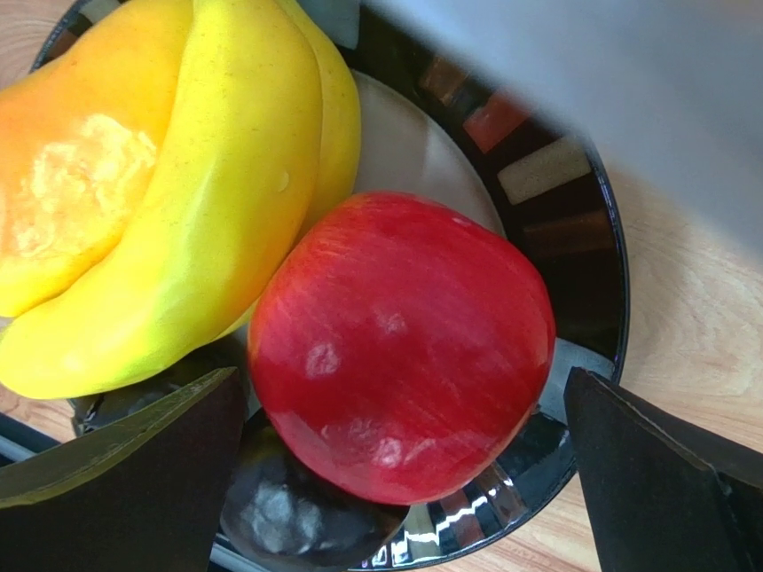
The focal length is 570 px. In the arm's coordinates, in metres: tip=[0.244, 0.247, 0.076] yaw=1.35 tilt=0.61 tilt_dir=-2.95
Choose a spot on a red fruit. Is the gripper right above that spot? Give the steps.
Red fruit: at (404, 306)
Going straight down, the gripper lands at: (401, 382)
Offset right in the image ≈ 0.005 m
Offset up in the image ≈ 0.026 m
Image right, in the arm's axes = (cos(yaw), sin(yaw)) = (cos(1.35), sin(1.35)) = (0.219, 0.976)
Image up, in the arm's axes = (-sin(yaw), cos(yaw)) = (-0.976, 0.219)
Move = offset right * image right + offset up * image up = 0.005 * (0.219, 0.976) + 0.026 * (-0.976, 0.219) = (-0.024, 0.011) m
Goal = tip + move = (0.244, 0.247) + (-0.024, 0.011) = (0.220, 0.258) m
Distance to move = sqrt((-0.024)^2 + 0.011^2) = 0.026 m
Lined up (within 0.02 m)? 0.026 >= 0.02, so no
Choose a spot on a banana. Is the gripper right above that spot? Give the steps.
Banana: at (217, 199)
Going straight down, the gripper lands at: (401, 382)
Offset right in the image ≈ -0.035 m
Offset up in the image ≈ 0.048 m
Image right, in the arm's axes = (cos(yaw), sin(yaw)) = (cos(1.35), sin(1.35)) = (0.219, 0.976)
Image up, in the arm's axes = (-sin(yaw), cos(yaw)) = (-0.976, 0.219)
Move = offset right * image right + offset up * image up = -0.035 * (0.219, 0.976) + 0.048 * (-0.976, 0.219) = (-0.055, -0.024) m
Goal = tip + move = (0.244, 0.247) + (-0.055, -0.024) = (0.189, 0.223) m
Distance to move = sqrt((-0.055)^2 + (-0.024)^2) = 0.060 m
Lined up (within 0.02 m)? 0.060 >= 0.02, so no
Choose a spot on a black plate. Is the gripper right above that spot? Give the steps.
Black plate: at (607, 279)
Going straight down, the gripper lands at: (401, 382)
Offset right in the image ≈ 0.049 m
Offset up in the image ≈ 0.022 m
Image right, in the arm's axes = (cos(yaw), sin(yaw)) = (cos(1.35), sin(1.35)) = (0.219, 0.976)
Image up, in the arm's axes = (-sin(yaw), cos(yaw)) = (-0.976, 0.219)
Move = offset right * image right + offset up * image up = 0.049 * (0.219, 0.976) + 0.022 * (-0.976, 0.219) = (-0.011, 0.053) m
Goal = tip + move = (0.244, 0.247) + (-0.011, 0.053) = (0.233, 0.300) m
Distance to move = sqrt((-0.011)^2 + 0.053^2) = 0.054 m
Lined up (within 0.02 m)? 0.054 >= 0.02, so no
